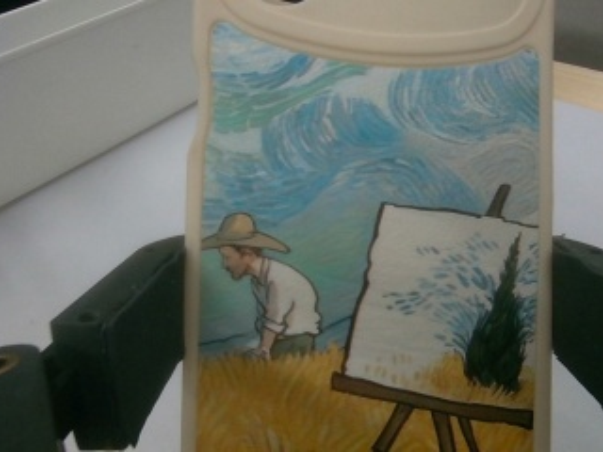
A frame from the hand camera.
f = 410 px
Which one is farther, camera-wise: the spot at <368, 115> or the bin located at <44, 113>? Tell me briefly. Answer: My answer is the bin located at <44, 113>.
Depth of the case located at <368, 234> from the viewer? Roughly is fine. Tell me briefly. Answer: The camera is 8 cm from the case located at <368, 234>.
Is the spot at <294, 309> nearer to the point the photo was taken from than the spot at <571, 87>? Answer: yes
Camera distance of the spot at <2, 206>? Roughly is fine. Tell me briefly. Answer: Somewhere near 32 cm.
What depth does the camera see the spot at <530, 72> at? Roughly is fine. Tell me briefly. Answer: That's 8 cm.
